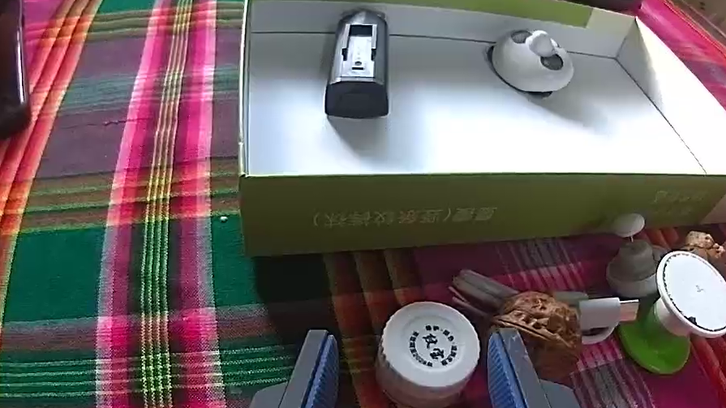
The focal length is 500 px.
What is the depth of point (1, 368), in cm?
10.9
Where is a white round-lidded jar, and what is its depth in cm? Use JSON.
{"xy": [428, 352], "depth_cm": 12.7}
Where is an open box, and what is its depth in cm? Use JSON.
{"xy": [493, 200], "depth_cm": 15.7}
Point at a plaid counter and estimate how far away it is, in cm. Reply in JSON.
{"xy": [87, 233], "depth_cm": 14.7}
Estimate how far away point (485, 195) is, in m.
0.15
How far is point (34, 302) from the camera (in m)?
0.13
